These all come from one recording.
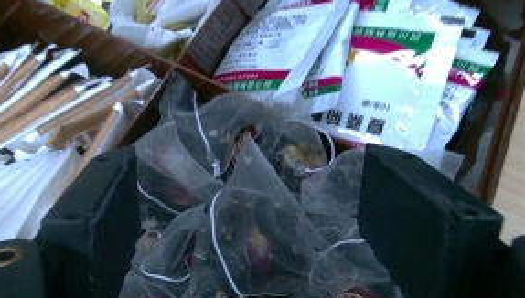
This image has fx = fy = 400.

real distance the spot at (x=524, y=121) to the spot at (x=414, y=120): 10.0 centimeters
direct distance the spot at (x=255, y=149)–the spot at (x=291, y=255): 3.9 centimeters
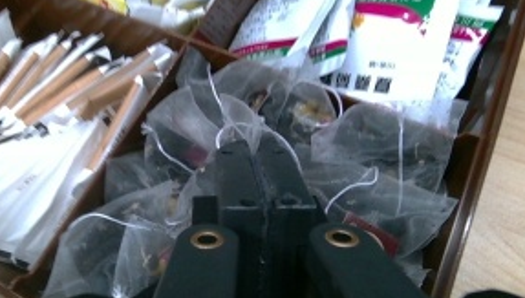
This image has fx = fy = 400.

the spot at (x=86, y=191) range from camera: 15.0 centimeters
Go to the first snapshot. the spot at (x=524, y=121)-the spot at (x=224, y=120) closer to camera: the spot at (x=224, y=120)
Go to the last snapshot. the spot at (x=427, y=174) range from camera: 15.2 centimeters
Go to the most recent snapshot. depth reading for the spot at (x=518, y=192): 20.7 centimeters
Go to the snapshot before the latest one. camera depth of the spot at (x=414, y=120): 17.2 centimeters
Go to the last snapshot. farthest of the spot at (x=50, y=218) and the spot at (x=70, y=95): the spot at (x=70, y=95)
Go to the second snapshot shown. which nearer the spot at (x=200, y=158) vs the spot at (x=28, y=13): the spot at (x=200, y=158)
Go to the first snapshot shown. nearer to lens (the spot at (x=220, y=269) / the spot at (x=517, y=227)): the spot at (x=220, y=269)
